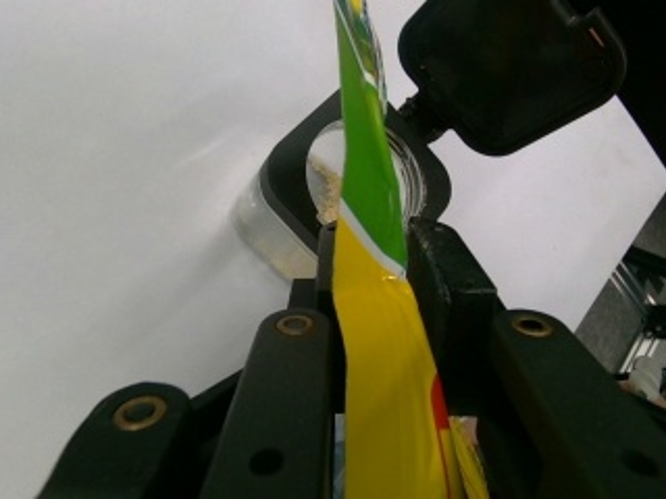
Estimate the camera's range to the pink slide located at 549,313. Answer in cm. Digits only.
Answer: pink slide not visible
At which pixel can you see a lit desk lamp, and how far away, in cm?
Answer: no lit desk lamp visible
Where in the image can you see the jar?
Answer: 327,173
